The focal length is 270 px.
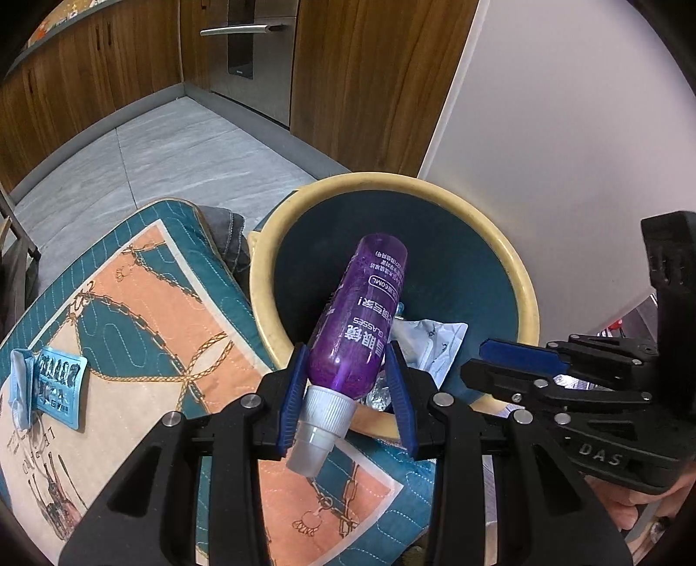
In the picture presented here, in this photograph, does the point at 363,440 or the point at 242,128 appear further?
the point at 242,128

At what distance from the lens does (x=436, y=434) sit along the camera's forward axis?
6.6cm

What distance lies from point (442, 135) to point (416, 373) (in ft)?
0.863

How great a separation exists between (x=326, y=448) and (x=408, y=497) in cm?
10.4

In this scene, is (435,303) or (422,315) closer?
(435,303)

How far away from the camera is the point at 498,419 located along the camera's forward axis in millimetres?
69

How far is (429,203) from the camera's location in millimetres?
279

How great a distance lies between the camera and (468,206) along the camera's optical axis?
0.870ft

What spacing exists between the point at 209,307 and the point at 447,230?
259 mm

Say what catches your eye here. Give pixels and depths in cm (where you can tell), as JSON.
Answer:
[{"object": "round bin", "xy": [529, 301], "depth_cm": 21.0}, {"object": "white panel", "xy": [544, 109]}, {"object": "purple spray bottle", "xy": [361, 318], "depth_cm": 11.2}, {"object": "blue blister pack", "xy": [57, 383]}]

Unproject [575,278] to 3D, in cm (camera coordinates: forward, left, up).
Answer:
(21.0, -24.9, 0.8)

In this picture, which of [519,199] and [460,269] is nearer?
[519,199]

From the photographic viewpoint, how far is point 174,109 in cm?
90.9

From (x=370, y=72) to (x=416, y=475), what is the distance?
0.541 metres

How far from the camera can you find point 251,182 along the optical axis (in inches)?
24.90

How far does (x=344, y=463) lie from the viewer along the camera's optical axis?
0.483ft

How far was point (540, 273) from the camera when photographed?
246mm

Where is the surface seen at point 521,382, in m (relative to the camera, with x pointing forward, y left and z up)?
(0.105, -0.087, -0.047)
